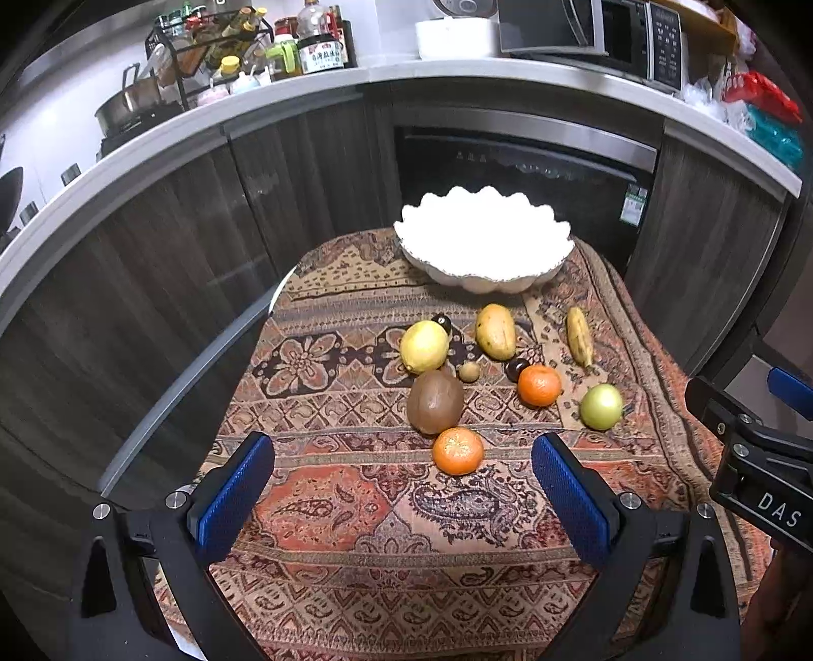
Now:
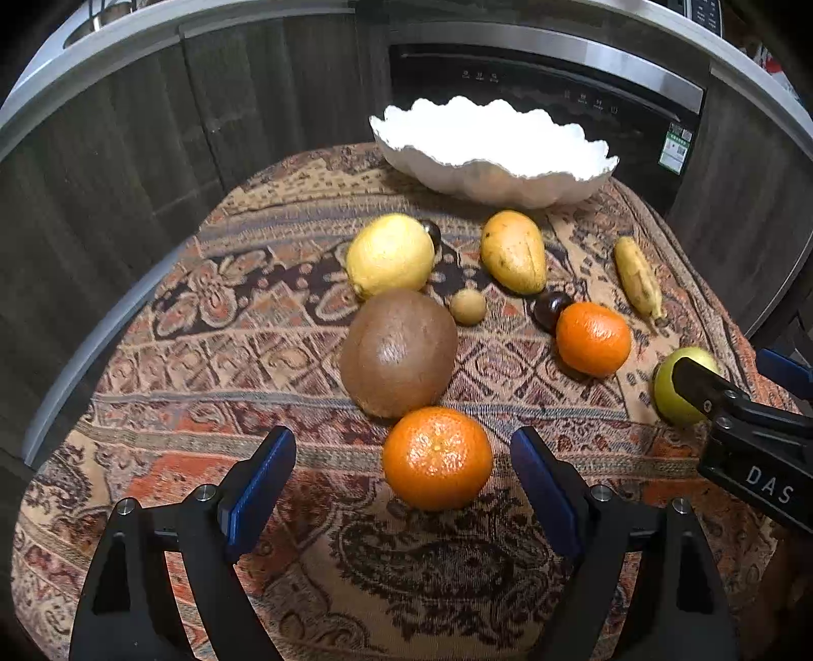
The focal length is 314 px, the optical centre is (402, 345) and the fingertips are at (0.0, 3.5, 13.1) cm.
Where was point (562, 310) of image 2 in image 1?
[521, 371]
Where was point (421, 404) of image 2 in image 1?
[448, 426]
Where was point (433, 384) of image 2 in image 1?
[453, 417]
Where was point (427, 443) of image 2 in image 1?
[453, 444]
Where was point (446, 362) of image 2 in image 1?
[459, 405]
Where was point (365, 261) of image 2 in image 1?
[412, 353]
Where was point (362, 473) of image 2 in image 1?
[421, 463]
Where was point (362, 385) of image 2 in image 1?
[420, 421]
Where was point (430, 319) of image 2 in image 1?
[450, 386]
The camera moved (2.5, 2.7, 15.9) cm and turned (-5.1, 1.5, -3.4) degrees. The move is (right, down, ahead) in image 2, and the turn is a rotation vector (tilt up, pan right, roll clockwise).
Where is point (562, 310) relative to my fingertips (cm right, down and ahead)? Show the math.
Same point in image 1: (521, 371)
Lens distortion: too large to triangulate
Depth ~ 16.6 cm
Right of the camera ~ 9.4 cm
Down from the camera ~ -2.0 cm
From the fingertips = (right, down, depth) - fingertips = (9.4, -2.0, 16.6) - (0.0, 3.5, 13.1) = (9.4, -5.5, 3.5) cm
Between the fingers? no
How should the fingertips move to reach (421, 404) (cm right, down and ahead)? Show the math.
Same point in image 1: (448, 426)
Lens distortion: too large to triangulate
Depth ~ 13.8 cm
Right of the camera = (x - centre x) * depth / focal length = (421 - 402) * 13.8 / 314 = 0.8 cm
Down from the camera = (y - centre y) * depth / focal length = (404 - 345) * 13.8 / 314 = 2.6 cm
From the fingertips = (right, down, depth) - fingertips = (0.8, 2.6, 13.8) - (0.0, 3.5, 13.1) = (0.8, -0.9, 0.7) cm
Between the fingers? maybe
